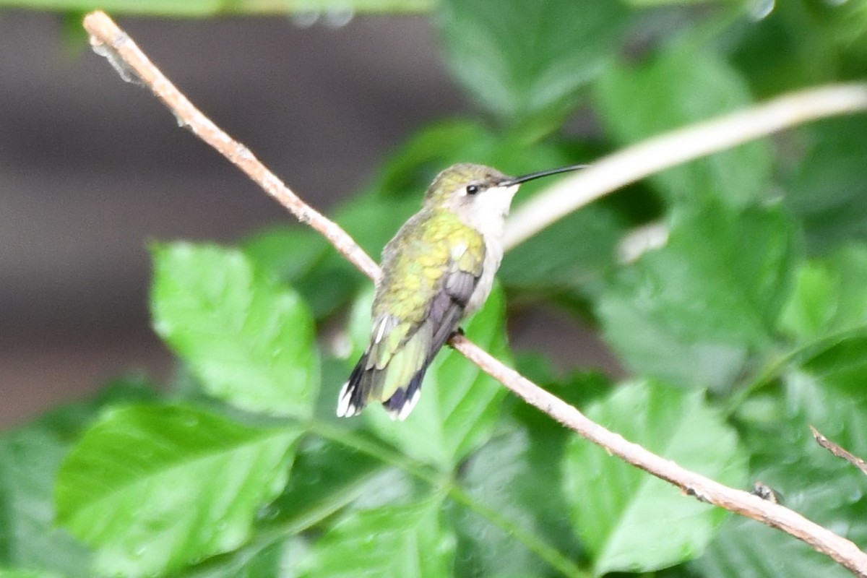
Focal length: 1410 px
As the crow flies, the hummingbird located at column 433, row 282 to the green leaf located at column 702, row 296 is 5.3 cm.
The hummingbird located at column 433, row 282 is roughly 2.2 cm across.
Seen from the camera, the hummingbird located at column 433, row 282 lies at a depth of 27.9 cm.
